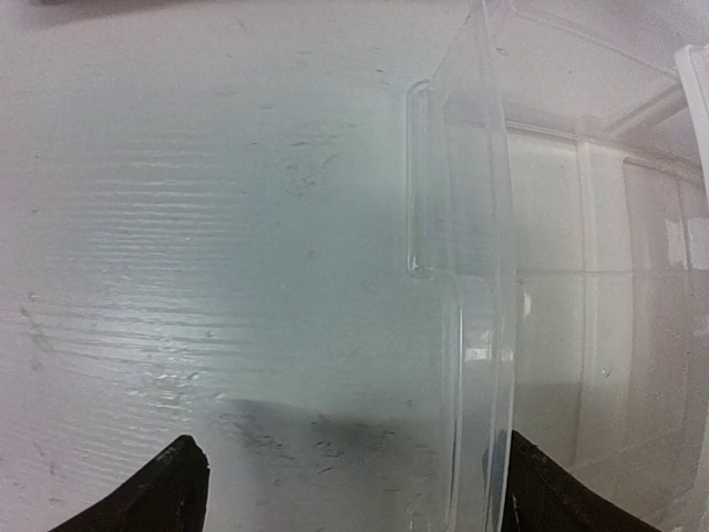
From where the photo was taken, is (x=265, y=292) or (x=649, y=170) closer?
(x=265, y=292)

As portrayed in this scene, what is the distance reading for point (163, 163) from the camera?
124mm

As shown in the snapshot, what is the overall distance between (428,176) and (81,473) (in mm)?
177

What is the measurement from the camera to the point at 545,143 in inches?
5.83

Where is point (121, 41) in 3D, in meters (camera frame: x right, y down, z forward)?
(-0.099, -0.099, 0.126)

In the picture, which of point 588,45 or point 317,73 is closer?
point 317,73

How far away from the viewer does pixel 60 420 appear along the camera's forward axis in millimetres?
109

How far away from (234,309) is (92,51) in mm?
133

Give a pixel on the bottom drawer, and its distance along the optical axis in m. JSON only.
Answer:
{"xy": [466, 331], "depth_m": 0.133}

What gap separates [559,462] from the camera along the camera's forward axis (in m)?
0.134

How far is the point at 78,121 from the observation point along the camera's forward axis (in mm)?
121

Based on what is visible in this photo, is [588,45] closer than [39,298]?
No

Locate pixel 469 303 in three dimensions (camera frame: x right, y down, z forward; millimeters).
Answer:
(45, 13, 135)

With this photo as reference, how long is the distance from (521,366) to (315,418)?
8.1 cm

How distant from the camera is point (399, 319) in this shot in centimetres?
13.1

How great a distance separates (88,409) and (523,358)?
0.547ft

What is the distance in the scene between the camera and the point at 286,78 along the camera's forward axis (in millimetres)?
134

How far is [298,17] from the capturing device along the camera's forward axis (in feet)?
0.452
